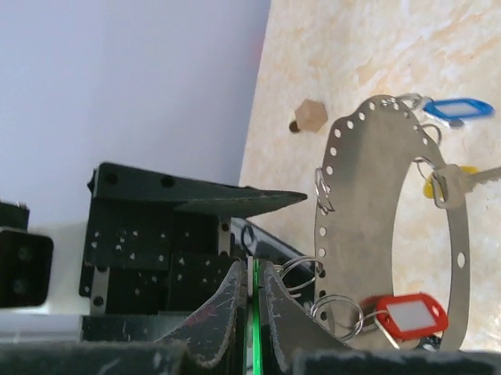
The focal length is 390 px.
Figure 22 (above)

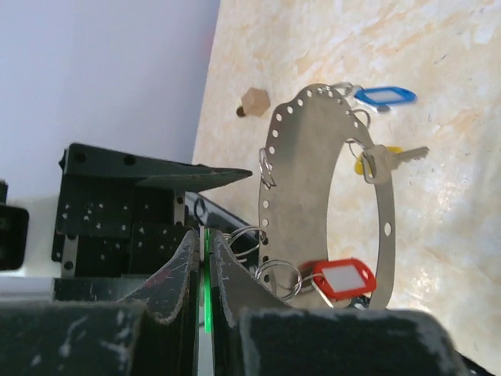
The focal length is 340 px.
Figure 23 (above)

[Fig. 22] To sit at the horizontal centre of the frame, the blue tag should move left.
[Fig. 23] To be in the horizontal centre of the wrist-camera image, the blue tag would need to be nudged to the left.
